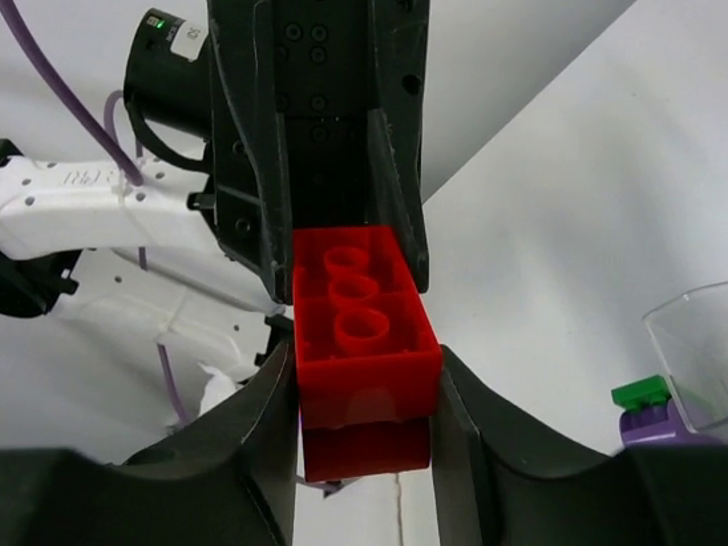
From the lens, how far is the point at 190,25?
0.28 meters

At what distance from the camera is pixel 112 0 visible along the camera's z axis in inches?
25.81

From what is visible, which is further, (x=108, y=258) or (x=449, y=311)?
(x=449, y=311)

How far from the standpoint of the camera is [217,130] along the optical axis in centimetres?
19.9

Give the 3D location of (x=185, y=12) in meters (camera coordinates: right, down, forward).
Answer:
(-0.224, -0.327, 0.661)

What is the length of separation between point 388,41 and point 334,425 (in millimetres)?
139

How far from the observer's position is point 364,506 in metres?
0.56

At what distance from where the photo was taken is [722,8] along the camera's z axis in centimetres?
45.2

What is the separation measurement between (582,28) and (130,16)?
1.896 feet

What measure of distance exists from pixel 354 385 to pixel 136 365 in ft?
4.21

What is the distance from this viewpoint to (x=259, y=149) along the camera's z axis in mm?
164

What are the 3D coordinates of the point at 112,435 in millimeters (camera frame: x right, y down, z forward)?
(-696, 449, 1448)

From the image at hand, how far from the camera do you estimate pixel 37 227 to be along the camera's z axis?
0.38 metres

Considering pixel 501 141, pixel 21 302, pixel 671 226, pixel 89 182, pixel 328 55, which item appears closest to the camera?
pixel 328 55

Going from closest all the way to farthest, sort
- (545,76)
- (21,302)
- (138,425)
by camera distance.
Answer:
1. (21,302)
2. (545,76)
3. (138,425)

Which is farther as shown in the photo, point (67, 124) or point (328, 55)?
point (67, 124)

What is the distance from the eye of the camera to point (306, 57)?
0.20 m

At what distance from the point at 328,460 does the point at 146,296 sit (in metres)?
0.41

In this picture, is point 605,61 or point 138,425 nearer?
point 605,61

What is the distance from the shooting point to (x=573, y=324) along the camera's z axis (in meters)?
0.44

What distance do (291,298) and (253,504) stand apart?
7.5cm

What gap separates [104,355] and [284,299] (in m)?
1.24

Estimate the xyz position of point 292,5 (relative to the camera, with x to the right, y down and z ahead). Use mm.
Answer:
(-27, -101, 198)
